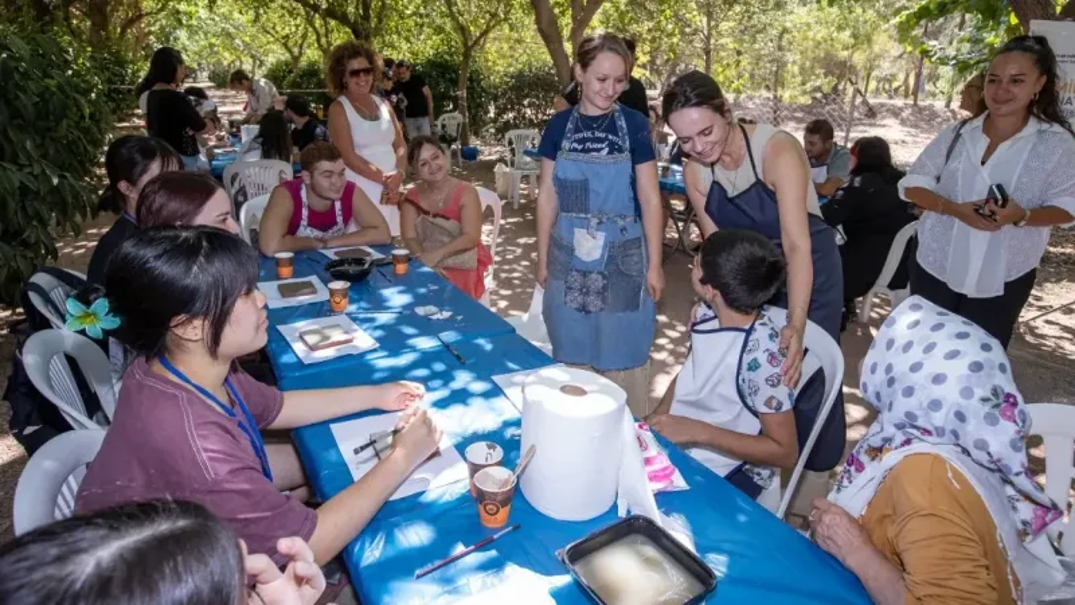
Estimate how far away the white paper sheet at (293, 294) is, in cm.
273.4
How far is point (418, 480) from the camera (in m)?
1.615
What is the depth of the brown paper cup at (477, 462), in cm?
146.7
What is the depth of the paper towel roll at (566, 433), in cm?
132.8
